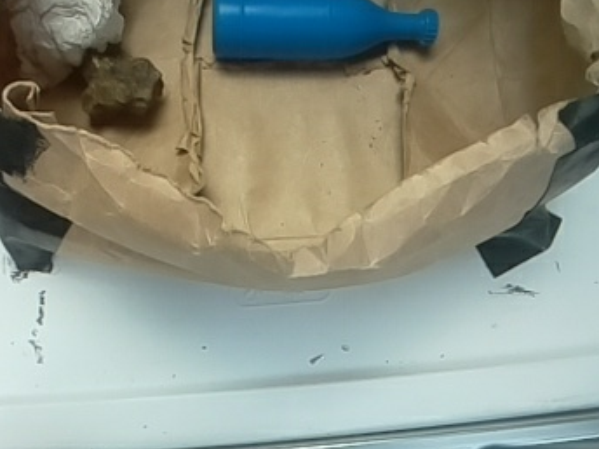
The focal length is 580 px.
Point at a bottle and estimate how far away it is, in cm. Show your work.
Pixel: (323, 23)
Edges: (212, 24), (440, 30)
Size in the image = √((440 − 212)² + (30 − 24)²) = 228 px
True size ≈ 11.0 cm
Depth = focal length × true size ÷ size in the image = 580 × 11.0 ÷ 228 = 28.0 cm
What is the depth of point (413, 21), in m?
0.271
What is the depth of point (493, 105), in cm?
28.3
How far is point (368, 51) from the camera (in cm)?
28.6
